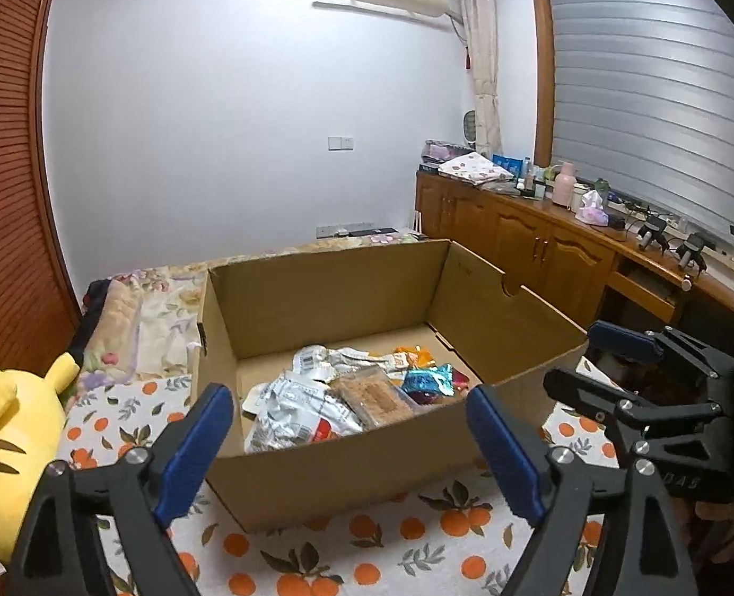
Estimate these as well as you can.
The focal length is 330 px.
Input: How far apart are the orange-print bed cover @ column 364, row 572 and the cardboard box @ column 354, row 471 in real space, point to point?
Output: 0.1 meters.
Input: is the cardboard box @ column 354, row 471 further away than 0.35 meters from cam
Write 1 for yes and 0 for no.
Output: 0
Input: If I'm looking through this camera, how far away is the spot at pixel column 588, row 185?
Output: 1.4 meters.
